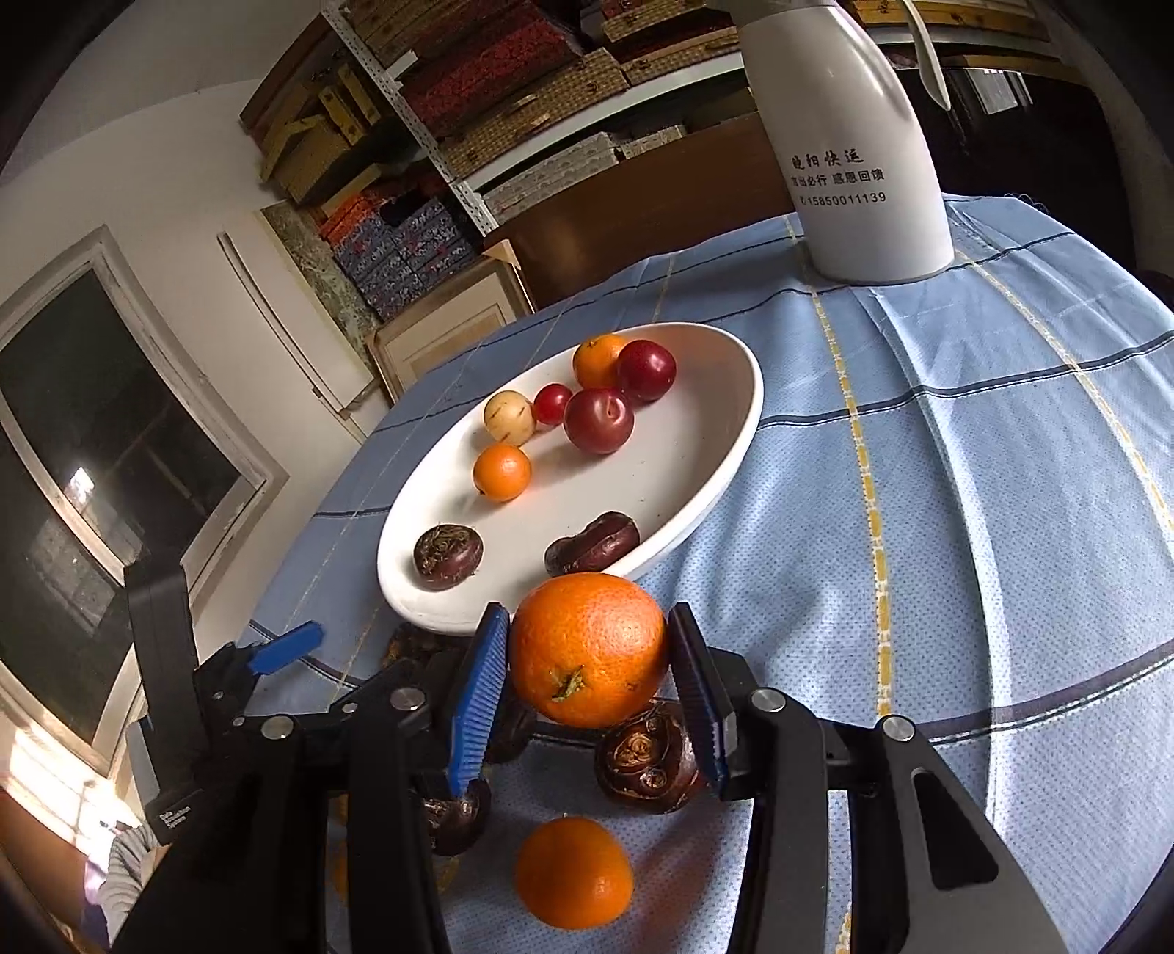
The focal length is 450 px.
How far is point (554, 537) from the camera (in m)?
0.24
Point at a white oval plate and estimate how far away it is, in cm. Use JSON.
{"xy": [679, 461], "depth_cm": 23.5}
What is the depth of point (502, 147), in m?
0.90
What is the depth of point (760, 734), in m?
0.07
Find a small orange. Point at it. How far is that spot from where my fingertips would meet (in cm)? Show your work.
Where the fingertips would meet: pixel (593, 624), depth ≈ 12.9 cm
Small orange: pixel (503, 468), depth ≈ 27.1 cm
Forward = object depth - fingertip depth = 27.1 - 12.9 = 14.2 cm
Right of the fingertips ≈ -5.3 cm
Down from the fingertips ≈ -5.5 cm
Total distance = √(forward² + right² + down²) = √(14.2² + (-5.3)² + (-5.5)²) = 16.1 cm
